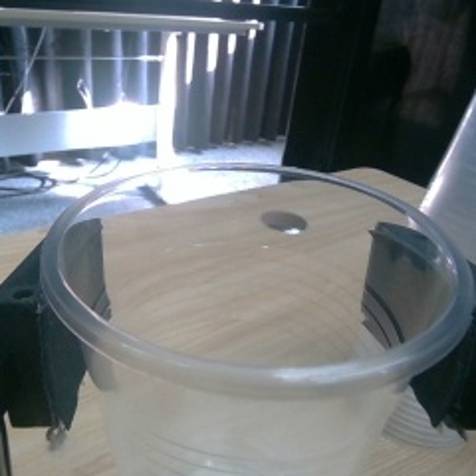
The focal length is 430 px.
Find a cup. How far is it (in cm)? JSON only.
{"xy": [258, 375], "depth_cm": 5.5}
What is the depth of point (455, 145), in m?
0.187
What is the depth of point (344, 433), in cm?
6.6
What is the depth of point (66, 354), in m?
0.076
